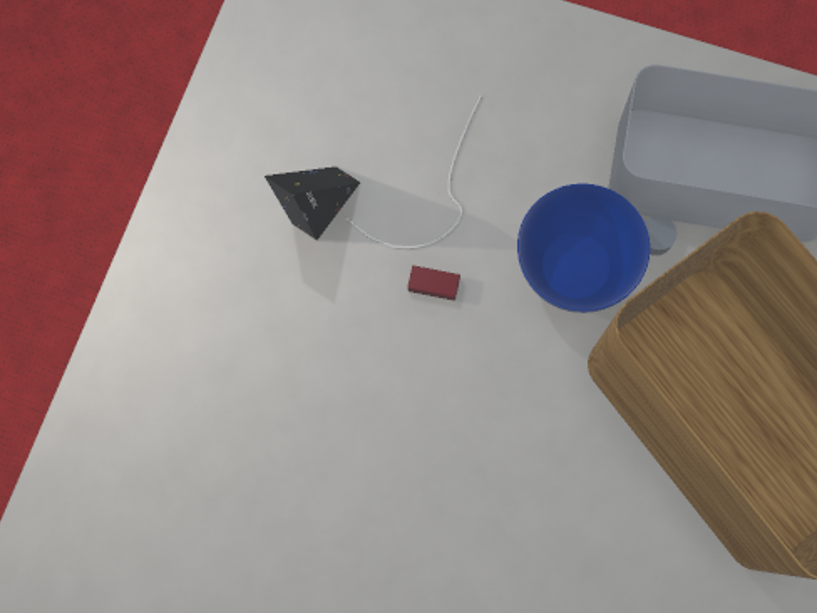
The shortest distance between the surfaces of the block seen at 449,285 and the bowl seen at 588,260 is 87 millimetres.
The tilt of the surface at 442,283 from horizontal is 1 deg.
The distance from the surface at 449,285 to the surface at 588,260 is 193 millimetres.
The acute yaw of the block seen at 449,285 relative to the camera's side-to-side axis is 12 deg.
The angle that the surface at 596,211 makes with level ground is 63 deg.
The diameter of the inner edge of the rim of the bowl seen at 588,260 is 164 millimetres.
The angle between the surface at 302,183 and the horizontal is 59 deg.
